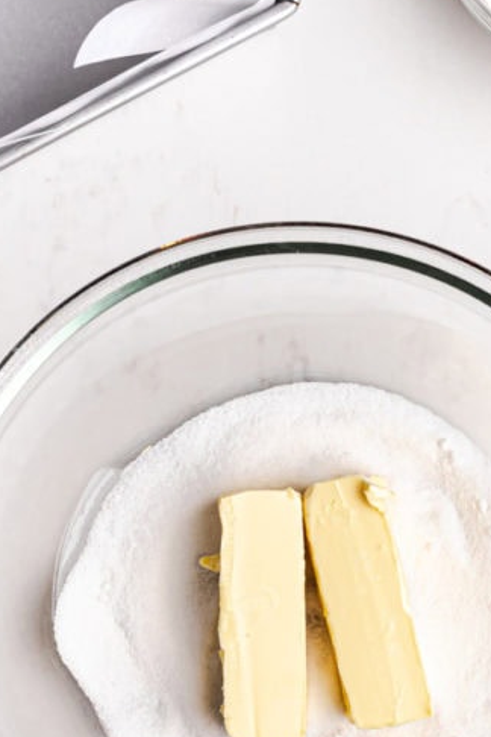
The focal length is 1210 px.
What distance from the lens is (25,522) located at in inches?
35.1

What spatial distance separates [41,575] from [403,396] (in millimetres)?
294

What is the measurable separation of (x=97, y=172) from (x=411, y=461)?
315 millimetres

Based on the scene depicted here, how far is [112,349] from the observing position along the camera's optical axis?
0.90 meters

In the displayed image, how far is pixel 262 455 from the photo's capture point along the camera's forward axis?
2.78 ft

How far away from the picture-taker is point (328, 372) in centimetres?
89

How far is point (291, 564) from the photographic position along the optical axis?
79cm

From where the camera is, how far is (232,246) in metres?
0.88

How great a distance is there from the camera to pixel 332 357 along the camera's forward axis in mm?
894

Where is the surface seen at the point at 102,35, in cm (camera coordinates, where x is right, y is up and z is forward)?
(-10, 22, 85)

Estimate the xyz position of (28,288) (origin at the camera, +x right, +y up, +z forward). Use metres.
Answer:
(-0.16, 0.06, 0.92)

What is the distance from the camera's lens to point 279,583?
0.79 m

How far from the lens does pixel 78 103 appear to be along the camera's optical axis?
0.87m

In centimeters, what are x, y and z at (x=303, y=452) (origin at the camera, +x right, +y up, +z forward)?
(4, -6, 84)

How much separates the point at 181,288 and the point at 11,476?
7.3 inches

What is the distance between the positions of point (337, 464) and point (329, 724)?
0.18m

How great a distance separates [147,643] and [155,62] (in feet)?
1.32

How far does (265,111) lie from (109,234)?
0.15 metres
